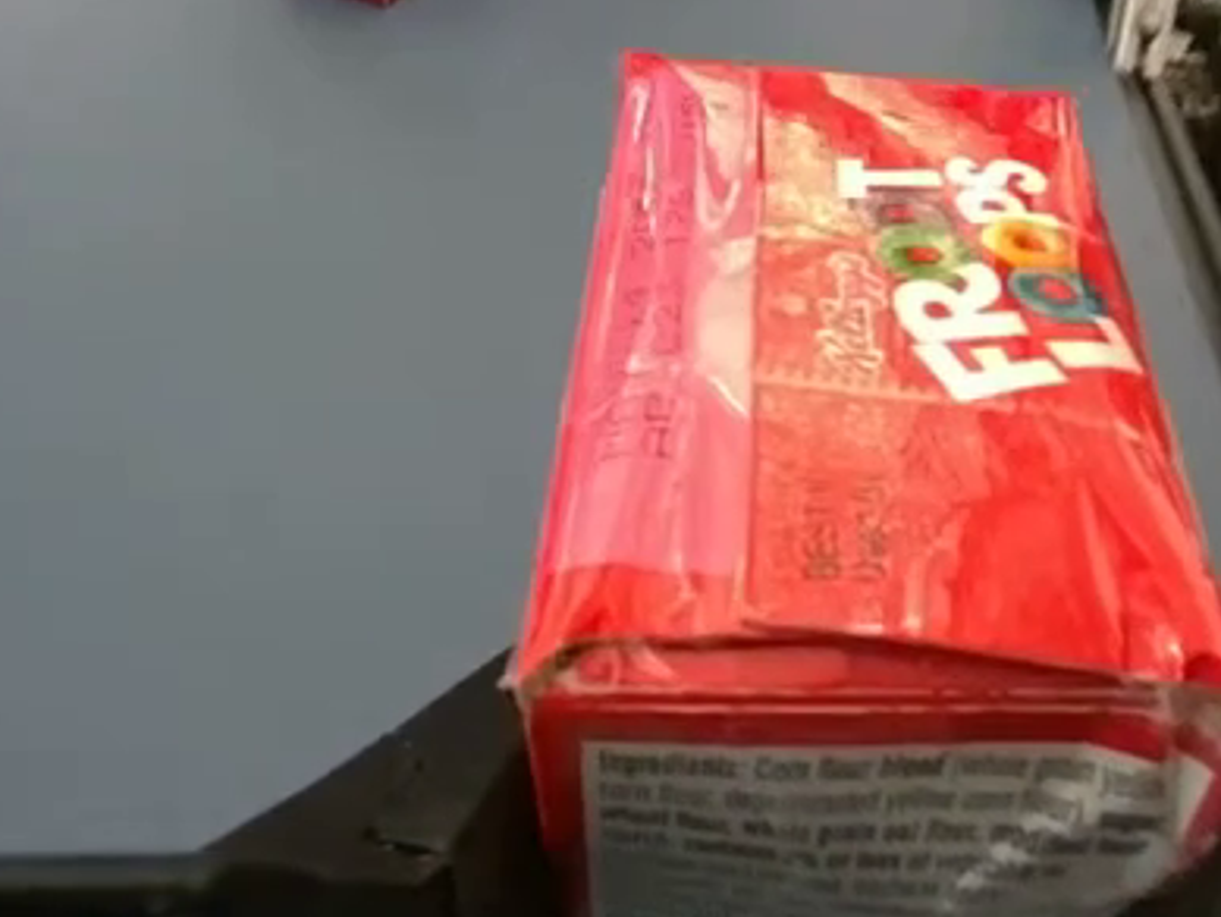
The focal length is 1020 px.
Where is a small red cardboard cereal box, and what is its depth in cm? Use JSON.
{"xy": [902, 723], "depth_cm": 6.2}
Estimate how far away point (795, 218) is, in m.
0.087
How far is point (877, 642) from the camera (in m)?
0.062
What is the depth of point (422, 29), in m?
0.342
